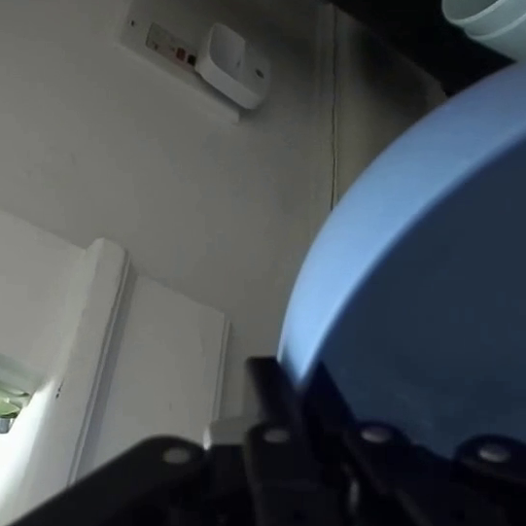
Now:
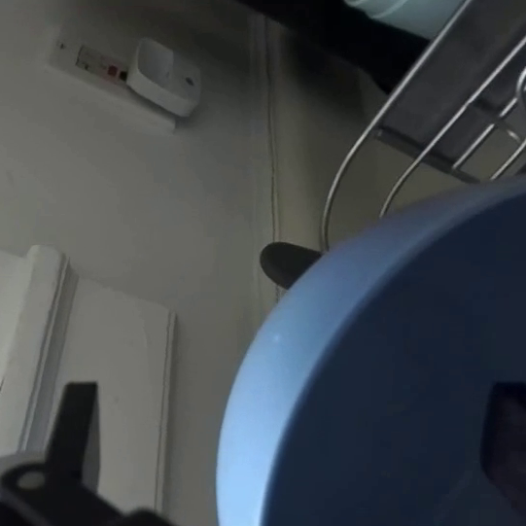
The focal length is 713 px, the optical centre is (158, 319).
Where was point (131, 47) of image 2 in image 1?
[203, 31]
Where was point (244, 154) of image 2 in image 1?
[305, 154]
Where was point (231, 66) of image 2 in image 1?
[298, 59]
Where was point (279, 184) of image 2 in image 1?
[339, 190]
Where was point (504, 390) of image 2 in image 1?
on the gripper
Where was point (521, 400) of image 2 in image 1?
on the gripper
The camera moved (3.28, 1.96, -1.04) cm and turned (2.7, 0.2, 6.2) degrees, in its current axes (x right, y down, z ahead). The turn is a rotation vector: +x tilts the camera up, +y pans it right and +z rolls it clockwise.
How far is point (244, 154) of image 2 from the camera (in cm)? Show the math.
Match in image 1: (305, 154)
Lens distortion: small
Without the rotation = (305, 154) rotated by (-2.7, -0.2, -6.2) degrees = (284, 175)
Disparity in x = 284 - 244 = 40 px
Pixels from centre = 284 - 158 = 126 px
Depth = (focal length * move right - pixels from centre * move ahead) / disparity = (713 * 3.28 - 126 * (-1.04)) / 40 = (2338.64 - (-131.04)) / 40 = 2469.68 / 40 = 61.7 cm
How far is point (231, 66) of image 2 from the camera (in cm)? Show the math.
Match in image 1: (298, 59)
Lens distortion: small
Without the rotation = (298, 59) rotated by (-2.7, -0.2, -6.2) degrees = (267, 83)
Disparity in x = 267 - 231 = 36 px
Pixels from centre = 267 - 158 = 109 px
Depth = (focal length * move right - pixels from centre * move ahead) / disparity = (713 * 3.28 - 109 * (-1.04)) / 36 = (2338.64 - (-113.36)) / 36 = 2452 / 36 = 68.1 cm
